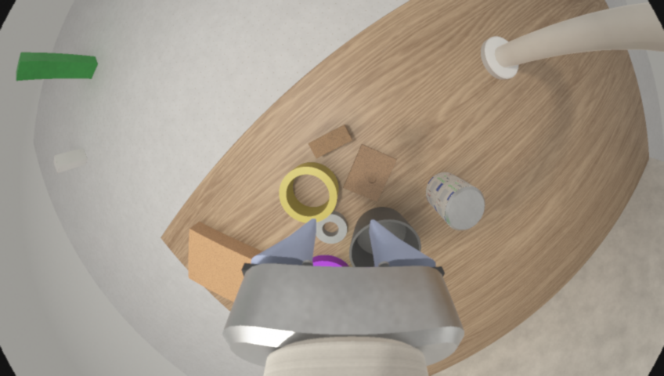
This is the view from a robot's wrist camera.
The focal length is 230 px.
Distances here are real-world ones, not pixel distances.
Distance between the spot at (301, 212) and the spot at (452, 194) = 25.8 cm
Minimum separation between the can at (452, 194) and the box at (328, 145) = 16.6 cm
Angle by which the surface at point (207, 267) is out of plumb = 90°
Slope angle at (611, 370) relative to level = 90°
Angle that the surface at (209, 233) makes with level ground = 89°
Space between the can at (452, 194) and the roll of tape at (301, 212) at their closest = 16.8 cm
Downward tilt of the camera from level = 73°
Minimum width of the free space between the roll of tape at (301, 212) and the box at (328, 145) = 1.6 cm
